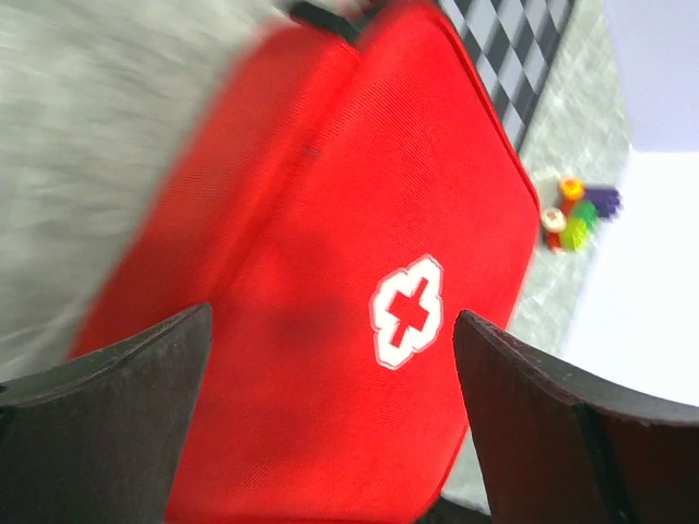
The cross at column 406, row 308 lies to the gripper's right.
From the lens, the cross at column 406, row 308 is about 9.3in away.
